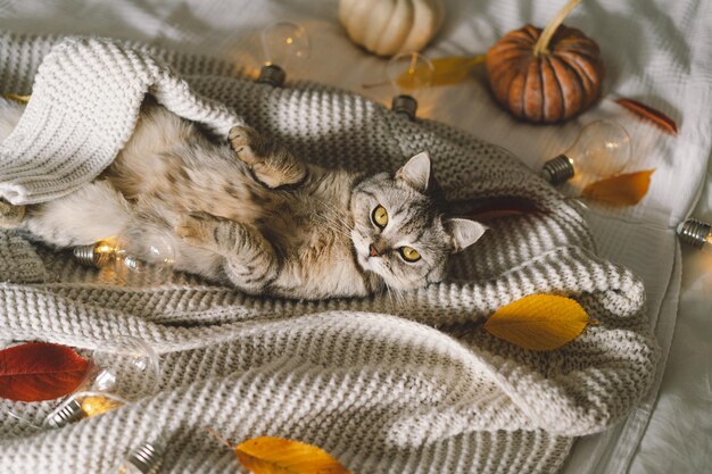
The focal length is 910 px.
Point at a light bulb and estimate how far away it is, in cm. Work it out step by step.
Position in the image: (110, 381)
Edges: (44, 426), (152, 350)
Size in pixels = sqrt((152 - 44)^2 + (426 - 350)^2) = 132 px
True size ≈ 9.6 cm
Depth = focal length * true size / size in pixels = 910 * 9.6 / 132 = 66.2 cm
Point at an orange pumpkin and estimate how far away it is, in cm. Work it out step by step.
Position in the image: (545, 74)
Edges: (487, 72), (603, 75)
Size in pixels = sqrt((603 - 487)^2 + (75 - 72)^2) = 116 px
True size ≈ 10.9 cm
Depth = focal length * true size / size in pixels = 910 * 10.9 / 116 = 85.5 cm
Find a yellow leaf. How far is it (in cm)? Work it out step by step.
Position in the image: (538, 322)
Edges: (485, 325), (587, 318)
Size in pixels = sqrt((587 - 485)^2 + (325 - 318)^2) = 102 px
True size ≈ 7.9 cm
Depth = focal length * true size / size in pixels = 910 * 7.9 / 102 = 70.5 cm
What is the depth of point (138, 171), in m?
0.738
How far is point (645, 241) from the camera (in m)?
0.817
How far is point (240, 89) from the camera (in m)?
0.780
